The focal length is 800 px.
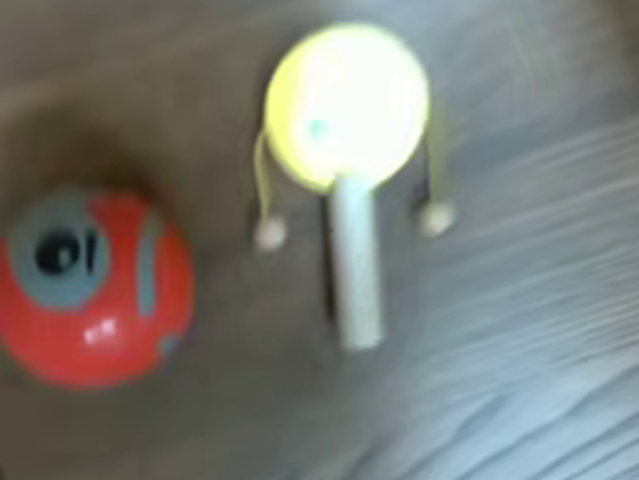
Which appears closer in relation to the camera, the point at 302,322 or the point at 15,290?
the point at 15,290

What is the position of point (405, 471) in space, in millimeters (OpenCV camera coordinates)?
(32, 85, 296)

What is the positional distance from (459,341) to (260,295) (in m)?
0.072

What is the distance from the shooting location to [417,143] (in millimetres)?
262

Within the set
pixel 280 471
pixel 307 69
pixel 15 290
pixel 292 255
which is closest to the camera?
pixel 15 290

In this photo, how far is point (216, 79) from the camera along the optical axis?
0.255 m

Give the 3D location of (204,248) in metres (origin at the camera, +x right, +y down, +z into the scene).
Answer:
(-0.038, 0.003, 0.271)

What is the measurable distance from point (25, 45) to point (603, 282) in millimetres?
209

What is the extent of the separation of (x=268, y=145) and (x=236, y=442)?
108mm

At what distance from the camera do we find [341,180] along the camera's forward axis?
0.834ft

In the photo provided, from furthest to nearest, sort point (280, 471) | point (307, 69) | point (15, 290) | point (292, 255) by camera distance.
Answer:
point (280, 471) → point (292, 255) → point (307, 69) → point (15, 290)

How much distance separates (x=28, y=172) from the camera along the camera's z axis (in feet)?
0.859

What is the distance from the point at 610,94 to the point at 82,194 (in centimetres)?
17.1

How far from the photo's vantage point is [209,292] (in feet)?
0.901

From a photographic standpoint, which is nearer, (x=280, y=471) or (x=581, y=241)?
(x=581, y=241)

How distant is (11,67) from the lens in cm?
25.2

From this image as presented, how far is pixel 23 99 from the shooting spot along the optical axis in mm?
255

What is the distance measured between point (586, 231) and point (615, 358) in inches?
1.99

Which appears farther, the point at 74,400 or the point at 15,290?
the point at 74,400

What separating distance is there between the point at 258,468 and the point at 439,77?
0.154 metres

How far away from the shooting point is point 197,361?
282 mm

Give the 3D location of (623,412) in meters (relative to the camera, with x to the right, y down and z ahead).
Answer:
(0.113, 0.064, 0.292)

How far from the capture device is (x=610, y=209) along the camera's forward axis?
0.270m
